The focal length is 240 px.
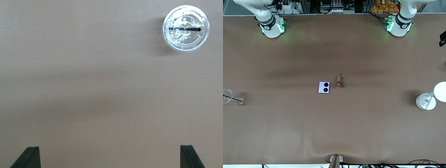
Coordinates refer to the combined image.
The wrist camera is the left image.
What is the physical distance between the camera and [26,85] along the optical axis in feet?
2.26

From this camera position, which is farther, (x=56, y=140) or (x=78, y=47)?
(x=56, y=140)

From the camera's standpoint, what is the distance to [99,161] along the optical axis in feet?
2.36

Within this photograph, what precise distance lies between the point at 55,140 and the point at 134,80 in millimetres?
292

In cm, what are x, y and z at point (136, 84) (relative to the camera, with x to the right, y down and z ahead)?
(7.0, -0.1, 65.9)

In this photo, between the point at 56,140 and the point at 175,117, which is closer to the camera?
the point at 175,117

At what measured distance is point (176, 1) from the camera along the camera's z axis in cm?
60.0

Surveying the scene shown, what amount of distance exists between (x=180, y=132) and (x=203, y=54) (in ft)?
0.75

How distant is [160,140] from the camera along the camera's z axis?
688mm

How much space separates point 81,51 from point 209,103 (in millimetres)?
381

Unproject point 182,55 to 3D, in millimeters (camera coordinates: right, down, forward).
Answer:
(193, -78, 630)

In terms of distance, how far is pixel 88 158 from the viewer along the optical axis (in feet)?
2.36

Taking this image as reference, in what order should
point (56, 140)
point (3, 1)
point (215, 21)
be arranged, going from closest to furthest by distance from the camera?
point (215, 21), point (3, 1), point (56, 140)

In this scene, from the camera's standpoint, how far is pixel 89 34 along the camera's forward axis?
64.2 centimetres

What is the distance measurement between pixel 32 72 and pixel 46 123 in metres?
0.15

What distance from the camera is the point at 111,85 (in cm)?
66.7

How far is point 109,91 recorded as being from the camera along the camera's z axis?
0.67 meters
